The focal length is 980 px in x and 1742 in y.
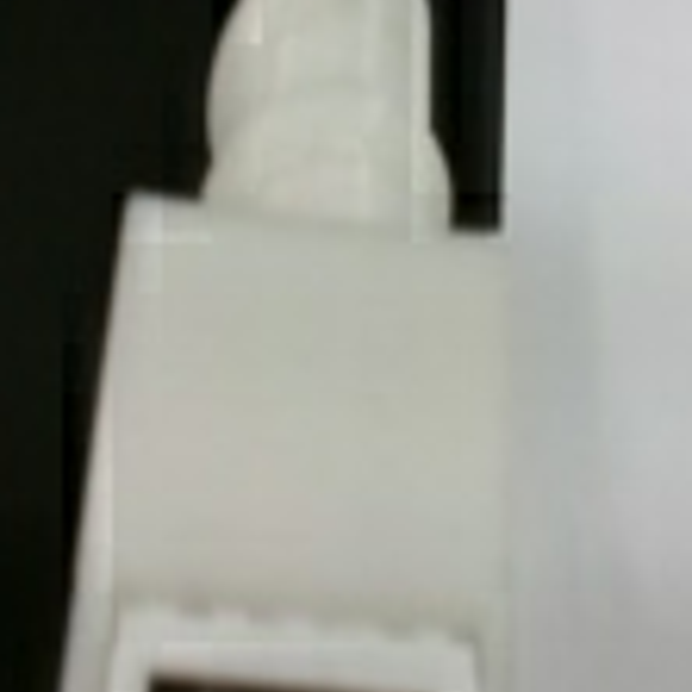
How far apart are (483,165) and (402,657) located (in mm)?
56

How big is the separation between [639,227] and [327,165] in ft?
0.158

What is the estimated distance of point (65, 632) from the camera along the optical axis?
0.101 metres

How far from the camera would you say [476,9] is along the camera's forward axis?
0.128 metres

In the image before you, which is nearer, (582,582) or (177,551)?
(177,551)

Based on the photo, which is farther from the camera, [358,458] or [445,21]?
[445,21]

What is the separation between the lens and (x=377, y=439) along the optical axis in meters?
0.077

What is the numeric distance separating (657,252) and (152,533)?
6.9cm

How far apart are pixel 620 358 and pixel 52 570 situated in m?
0.063

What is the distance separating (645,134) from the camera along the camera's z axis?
123 mm

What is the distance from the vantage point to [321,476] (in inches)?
2.99

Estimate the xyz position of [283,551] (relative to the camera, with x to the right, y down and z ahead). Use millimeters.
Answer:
(-5, 9, 74)

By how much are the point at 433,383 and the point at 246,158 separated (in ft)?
0.075

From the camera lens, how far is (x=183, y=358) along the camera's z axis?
7.8 centimetres

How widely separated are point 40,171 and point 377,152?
47 mm

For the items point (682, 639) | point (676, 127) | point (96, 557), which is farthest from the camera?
point (676, 127)

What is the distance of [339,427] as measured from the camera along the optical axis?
77 mm

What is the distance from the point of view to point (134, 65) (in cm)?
12.3

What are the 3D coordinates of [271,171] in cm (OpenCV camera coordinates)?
(-0.7, -0.9, 8.9)

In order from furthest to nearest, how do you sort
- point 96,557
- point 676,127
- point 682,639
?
point 676,127 > point 682,639 > point 96,557

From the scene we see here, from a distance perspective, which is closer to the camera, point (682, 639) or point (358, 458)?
point (358, 458)

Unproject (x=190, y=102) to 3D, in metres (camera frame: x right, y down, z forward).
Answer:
(-0.019, -0.017, 0.121)

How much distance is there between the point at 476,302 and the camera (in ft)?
0.264
